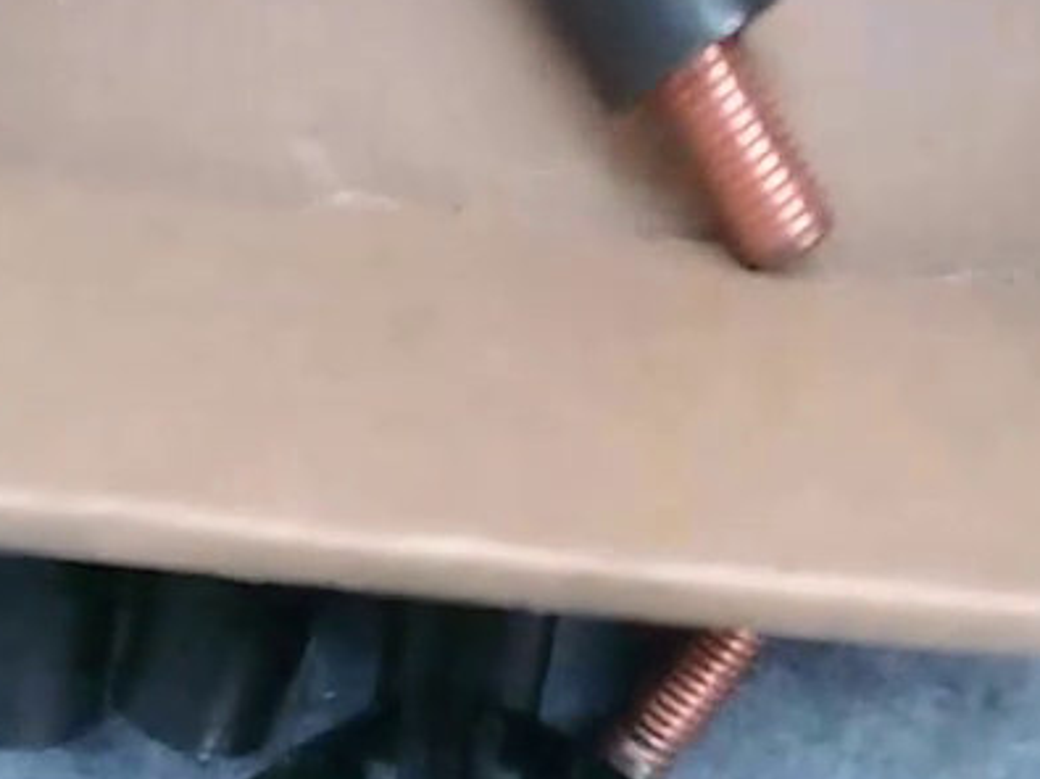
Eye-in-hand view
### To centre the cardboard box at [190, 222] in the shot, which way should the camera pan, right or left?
left

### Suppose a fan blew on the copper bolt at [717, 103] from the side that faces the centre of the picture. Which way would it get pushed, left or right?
right

